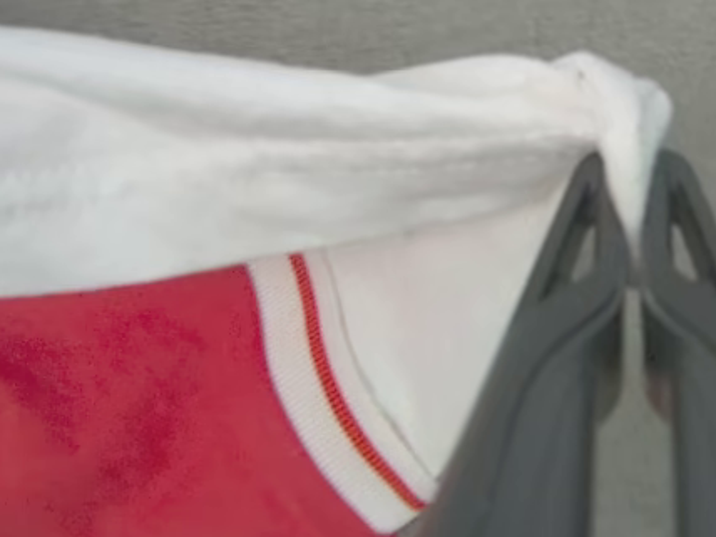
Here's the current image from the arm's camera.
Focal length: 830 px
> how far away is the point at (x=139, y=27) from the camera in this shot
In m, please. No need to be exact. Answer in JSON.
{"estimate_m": 0.25}
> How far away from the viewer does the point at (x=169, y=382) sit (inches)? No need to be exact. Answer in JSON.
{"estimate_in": 9}
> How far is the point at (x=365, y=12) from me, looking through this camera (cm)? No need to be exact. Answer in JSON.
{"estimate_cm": 23}
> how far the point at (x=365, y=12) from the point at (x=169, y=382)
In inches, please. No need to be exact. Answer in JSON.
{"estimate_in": 4}
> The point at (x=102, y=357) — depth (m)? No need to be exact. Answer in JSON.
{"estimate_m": 0.23}
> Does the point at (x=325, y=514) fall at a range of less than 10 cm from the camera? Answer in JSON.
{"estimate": false}
